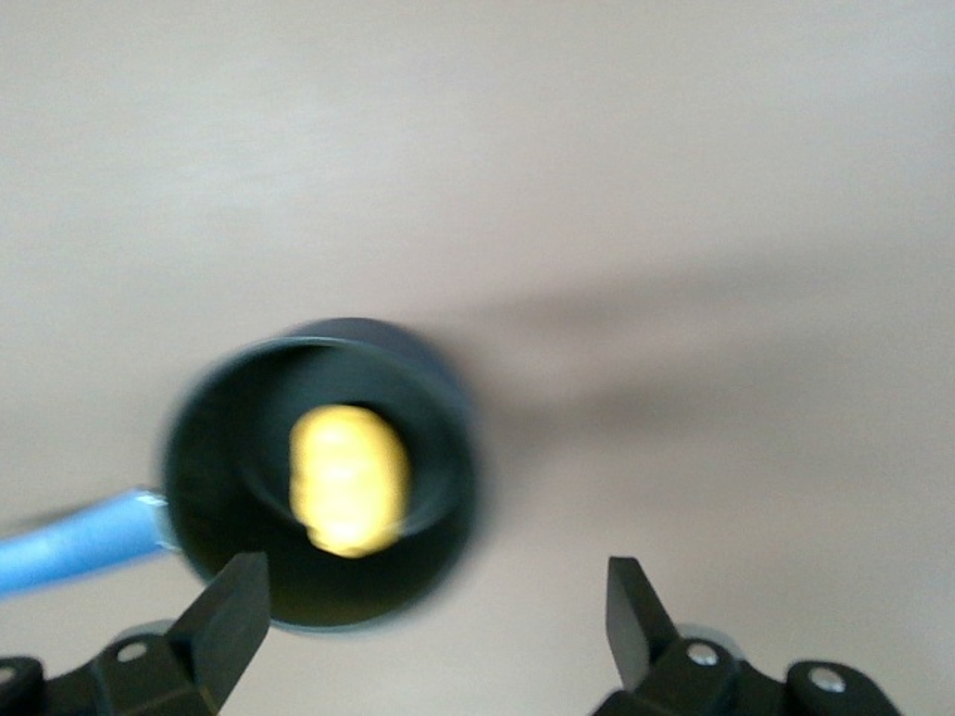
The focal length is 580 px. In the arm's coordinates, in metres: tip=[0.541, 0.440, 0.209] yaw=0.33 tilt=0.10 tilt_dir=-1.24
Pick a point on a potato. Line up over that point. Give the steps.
Potato: pixel (346, 482)
Going straight down, the gripper lands at: (460, 381)
Offset right in the image: about -0.065 m
Offset up in the image: about -0.045 m
Image right, in the arm's axes = (cos(yaw), sin(yaw)) = (cos(0.33), sin(0.33)) = (0.946, 0.324)
Image up, in the arm's axes = (-sin(yaw), cos(yaw)) = (-0.324, 0.946)
Move = offset right * image right + offset up * image up = -0.065 * (0.946, 0.324) + (-0.045) * (-0.324, 0.946) = (-0.047, -0.064) m
New position = tip + move = (0.541, 0.440) + (-0.047, -0.064) = (0.494, 0.376) m
Length of the move = sqrt((-0.047)^2 + (-0.064)^2) = 0.079 m
Lined up to begin with (within 0.02 m)? 0.079 >= 0.02, so no
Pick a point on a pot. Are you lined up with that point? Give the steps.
Pot: pixel (431, 506)
Going straight down, the gripper lands at: (460, 381)
Offset right in the image: about -0.020 m
Offset up in the image: about -0.078 m
Image right, in the arm's axes = (cos(yaw), sin(yaw)) = (cos(0.33), sin(0.33)) = (0.946, 0.324)
Image up, in the arm's axes = (-sin(yaw), cos(yaw)) = (-0.324, 0.946)
Move = offset right * image right + offset up * image up = -0.020 * (0.946, 0.324) + (-0.078) * (-0.324, 0.946) = (0.006, -0.080) m
New position = tip + move = (0.541, 0.440) + (0.006, -0.080) = (0.547, 0.360) m
Length of the move = sqrt(0.006^2 + (-0.080)^2) = 0.080 m
Lined up (within 0.02 m)? 0.080 >= 0.02, so no
